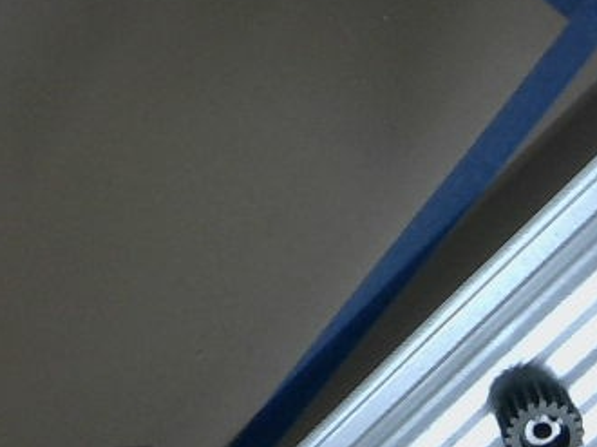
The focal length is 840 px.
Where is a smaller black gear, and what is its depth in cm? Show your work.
Pixel: (540, 418)
Edge pixels: (501, 429), (572, 404)
Span in pixels = √((572 - 501)² + (429 - 404)²) = 75 px
Actual span ≈ 2.0 cm
Depth = focal length · actual span / span in pixels = 840 · 2.0 / 75 = 22.4 cm
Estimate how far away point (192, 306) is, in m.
0.231
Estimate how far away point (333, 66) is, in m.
0.217
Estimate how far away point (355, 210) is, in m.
0.225
